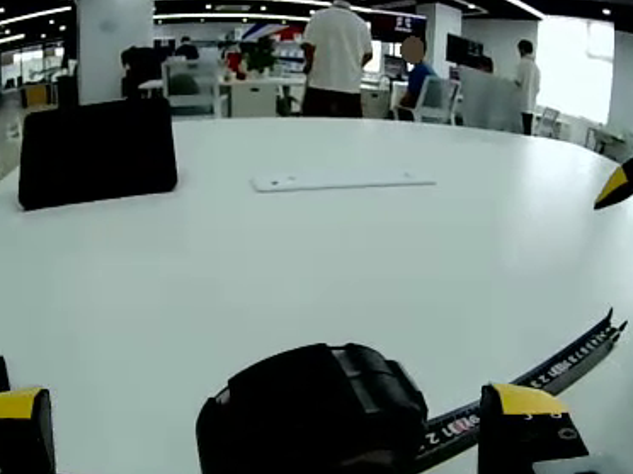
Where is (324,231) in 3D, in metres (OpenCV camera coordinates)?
(0.008, -0.005, 0.384)

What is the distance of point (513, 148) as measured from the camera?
947 mm

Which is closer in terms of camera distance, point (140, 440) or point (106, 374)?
point (140, 440)

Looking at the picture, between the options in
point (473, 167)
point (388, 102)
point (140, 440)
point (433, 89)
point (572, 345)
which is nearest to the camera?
point (140, 440)

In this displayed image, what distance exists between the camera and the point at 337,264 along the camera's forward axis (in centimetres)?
33.0

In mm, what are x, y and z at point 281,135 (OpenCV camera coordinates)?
(-78, -231, 796)

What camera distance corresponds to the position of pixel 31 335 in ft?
0.637

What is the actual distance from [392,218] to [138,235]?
0.289 m

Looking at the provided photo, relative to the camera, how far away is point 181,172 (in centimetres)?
52.7

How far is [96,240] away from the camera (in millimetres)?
323

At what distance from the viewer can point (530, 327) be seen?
258 mm

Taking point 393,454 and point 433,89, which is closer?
point 393,454

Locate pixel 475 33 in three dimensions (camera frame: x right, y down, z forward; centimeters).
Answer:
(316.3, -381.1, 565.2)

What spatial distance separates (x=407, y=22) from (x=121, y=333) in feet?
14.806

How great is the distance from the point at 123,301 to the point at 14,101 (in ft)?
21.088

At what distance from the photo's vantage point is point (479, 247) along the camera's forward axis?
0.380 m

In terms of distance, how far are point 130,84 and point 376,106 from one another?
3047 millimetres

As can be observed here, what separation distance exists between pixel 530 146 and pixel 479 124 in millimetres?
592

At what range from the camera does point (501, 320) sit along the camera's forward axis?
0.873 feet

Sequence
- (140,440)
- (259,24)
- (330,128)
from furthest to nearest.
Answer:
(259,24) > (330,128) > (140,440)

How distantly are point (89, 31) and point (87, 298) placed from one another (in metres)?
5.260

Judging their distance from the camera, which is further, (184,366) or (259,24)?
(259,24)

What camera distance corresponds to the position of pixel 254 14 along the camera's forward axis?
508.0 cm
